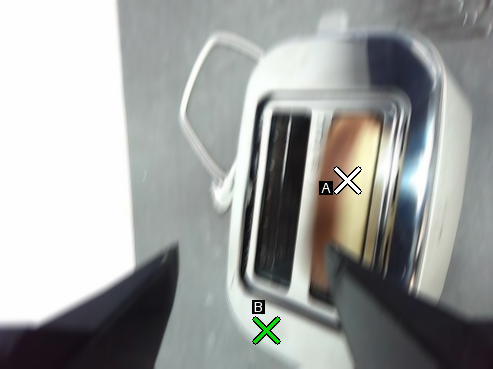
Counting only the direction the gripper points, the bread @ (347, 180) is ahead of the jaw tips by 11.1 cm.
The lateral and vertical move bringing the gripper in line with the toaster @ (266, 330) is 1.1 cm right and 13.8 cm down.
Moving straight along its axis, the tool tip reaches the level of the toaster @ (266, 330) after 11.0 cm.
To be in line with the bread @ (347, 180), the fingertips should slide 6.5 cm right.
